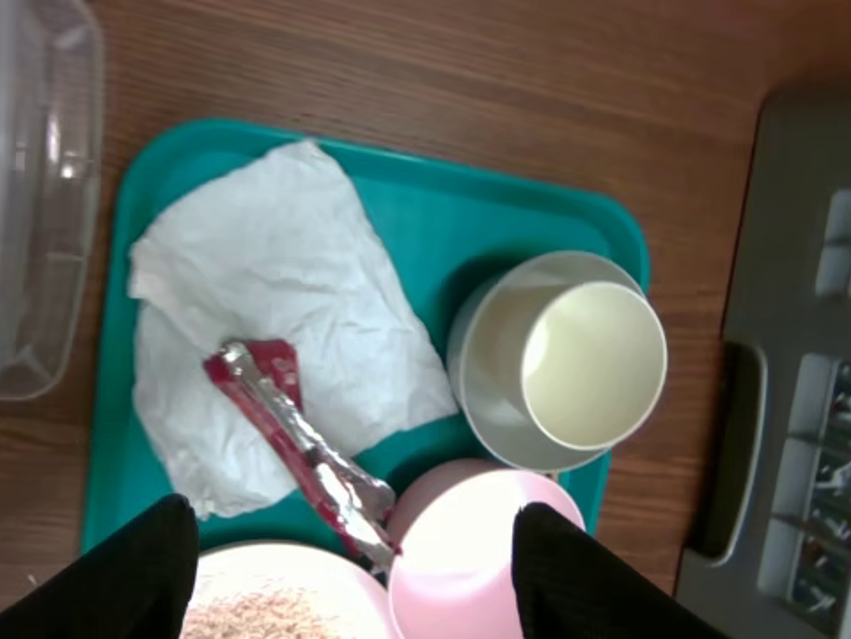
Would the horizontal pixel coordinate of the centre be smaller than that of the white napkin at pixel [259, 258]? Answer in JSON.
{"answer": "no"}

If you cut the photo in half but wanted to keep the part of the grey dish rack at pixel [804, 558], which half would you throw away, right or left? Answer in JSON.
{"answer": "left"}

